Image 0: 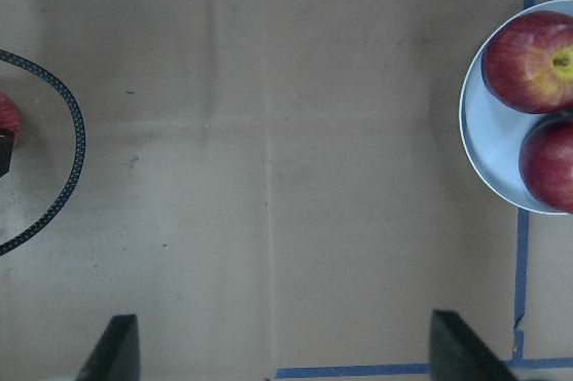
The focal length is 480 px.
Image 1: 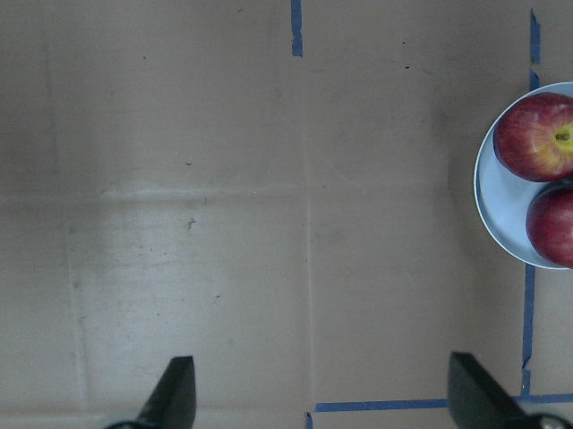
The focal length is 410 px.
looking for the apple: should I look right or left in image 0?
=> right
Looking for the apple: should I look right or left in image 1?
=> right
